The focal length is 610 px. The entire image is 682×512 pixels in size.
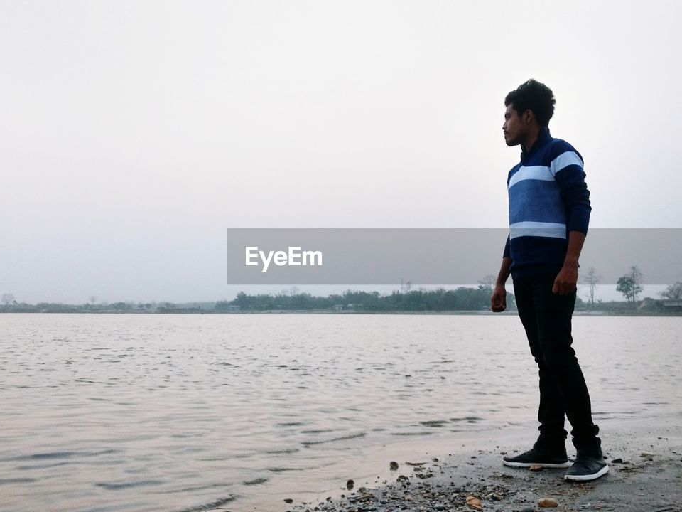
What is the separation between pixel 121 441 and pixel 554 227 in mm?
4271

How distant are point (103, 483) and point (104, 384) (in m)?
6.84

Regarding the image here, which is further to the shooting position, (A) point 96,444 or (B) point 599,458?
(A) point 96,444

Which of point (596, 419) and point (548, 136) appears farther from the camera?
point (596, 419)

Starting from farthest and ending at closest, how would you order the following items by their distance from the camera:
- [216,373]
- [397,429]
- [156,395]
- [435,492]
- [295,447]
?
1. [216,373]
2. [156,395]
3. [397,429]
4. [295,447]
5. [435,492]

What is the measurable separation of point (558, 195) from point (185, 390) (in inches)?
293

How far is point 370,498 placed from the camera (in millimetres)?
3553

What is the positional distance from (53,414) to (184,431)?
2.08 metres

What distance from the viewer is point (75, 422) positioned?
22.2ft

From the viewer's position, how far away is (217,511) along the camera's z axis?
354 centimetres

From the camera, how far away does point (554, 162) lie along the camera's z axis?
3981 millimetres

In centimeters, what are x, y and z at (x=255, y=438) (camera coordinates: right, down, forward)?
(-82, 176, 596)

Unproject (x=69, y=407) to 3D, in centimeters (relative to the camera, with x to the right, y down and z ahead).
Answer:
(-341, 191, 785)

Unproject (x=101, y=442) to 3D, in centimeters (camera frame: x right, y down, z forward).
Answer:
(-217, 169, 562)

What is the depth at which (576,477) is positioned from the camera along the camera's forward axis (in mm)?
3636

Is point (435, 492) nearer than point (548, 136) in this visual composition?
Yes

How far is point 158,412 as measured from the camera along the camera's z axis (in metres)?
7.55

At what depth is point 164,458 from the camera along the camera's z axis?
16.3 feet

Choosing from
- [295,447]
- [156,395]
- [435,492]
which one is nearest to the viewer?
[435,492]

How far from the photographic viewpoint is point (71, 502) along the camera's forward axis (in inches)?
149

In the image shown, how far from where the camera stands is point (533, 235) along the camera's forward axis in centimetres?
402

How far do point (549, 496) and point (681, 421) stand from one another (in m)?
4.57

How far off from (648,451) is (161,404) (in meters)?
5.92
